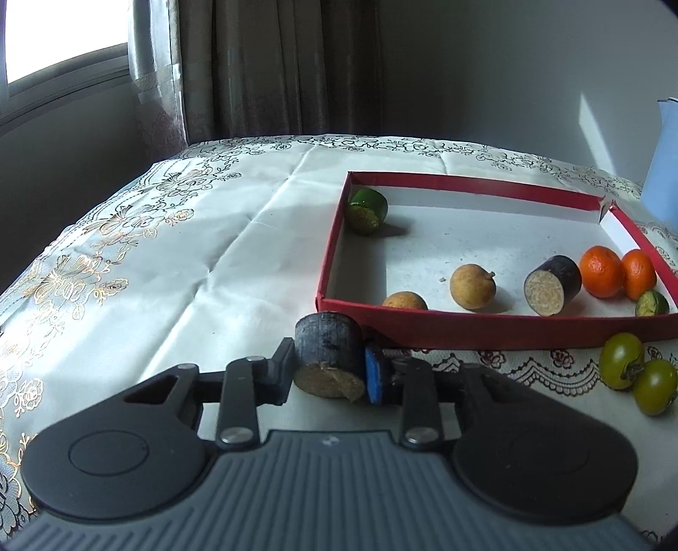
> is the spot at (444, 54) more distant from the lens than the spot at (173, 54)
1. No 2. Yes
2.
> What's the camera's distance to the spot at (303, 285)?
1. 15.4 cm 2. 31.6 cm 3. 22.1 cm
3.
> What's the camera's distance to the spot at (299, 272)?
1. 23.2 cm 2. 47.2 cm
1.
